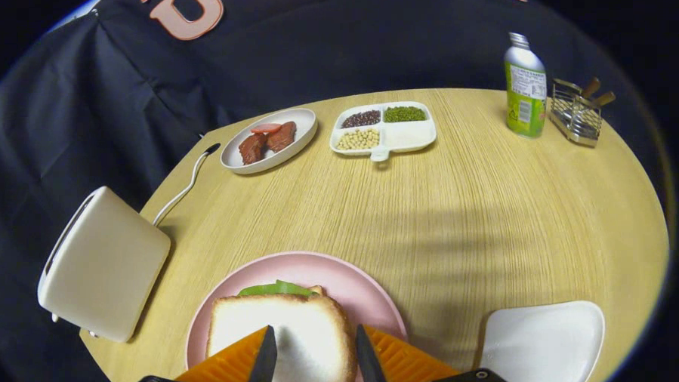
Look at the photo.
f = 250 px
pixel (470,226) observed depth:
218 millimeters.
the pink plate near (378,303) depth estimate:
165 millimeters.
3D dist the pink plate near (378,303) to the toaster near (103,265):
329 millimeters.
lens-to-toaster near (103,265) distance:
191 millimeters.
dist pixel (423,226) to pixel (319,137):
276 millimeters.
pixel (423,226) compared to pixel (195,214), nearer:
Pixel (423,226).
depth order pixel (230,144) vs pixel (357,297) - farther:
Pixel (230,144).
pixel (319,137) depth:
435 millimeters.
